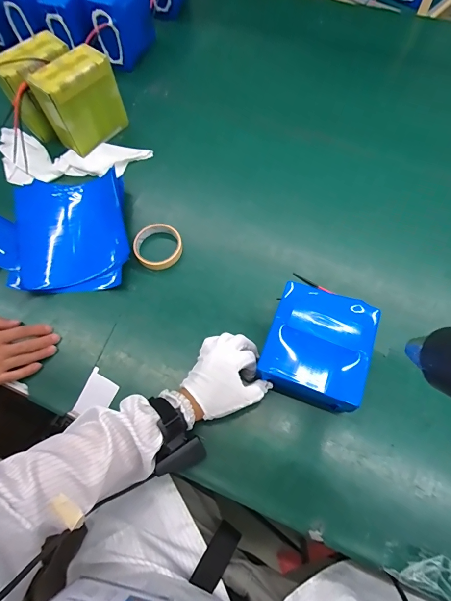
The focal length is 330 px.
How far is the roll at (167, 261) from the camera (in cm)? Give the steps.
Edges: (132, 247), (182, 247)
Real size ≈ 9.3 cm
Size in the image = 182 − 132 = 50 px
Distance = focal length × real size / size in the image = 330 × 9.3 / 50 = 61.4 cm
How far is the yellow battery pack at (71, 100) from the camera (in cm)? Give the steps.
Edges: (59, 56), (107, 140)
Real size ≈ 20.1 cm
Size in the image = √((107 − 59)² + (140 − 56)²) = 97 px
Distance = focal length × real size / size in the image = 330 × 20.1 / 97 = 68.4 cm
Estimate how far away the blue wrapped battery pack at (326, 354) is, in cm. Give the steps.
Edges: (339, 295), (303, 400)
Real size ≈ 16.0 cm
Size in the image = √((339 − 303)² + (400 − 295)²) = 111 px
Distance = focal length × real size / size in the image = 330 × 16.0 / 111 = 47.6 cm
